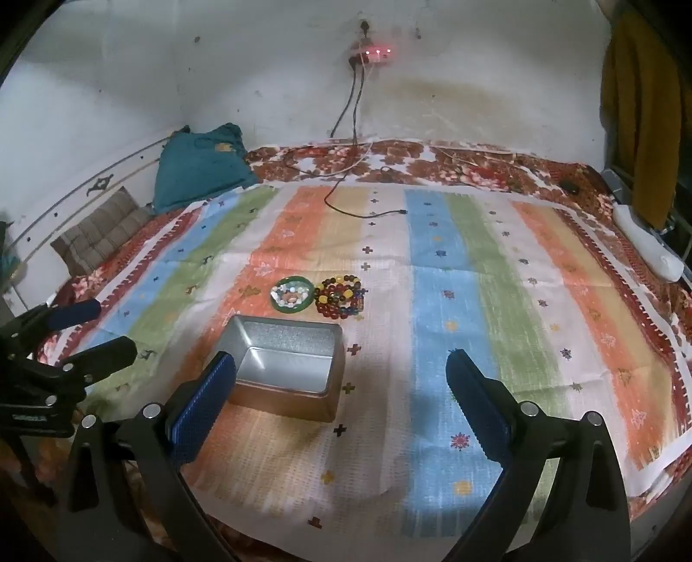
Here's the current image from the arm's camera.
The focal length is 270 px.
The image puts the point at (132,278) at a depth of 49.5 cm.
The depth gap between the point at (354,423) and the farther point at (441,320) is 10.6 cm.
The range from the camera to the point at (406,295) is 40.9 cm.
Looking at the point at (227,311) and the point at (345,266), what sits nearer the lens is the point at (227,311).
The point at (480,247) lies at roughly 49.9 cm from the camera.
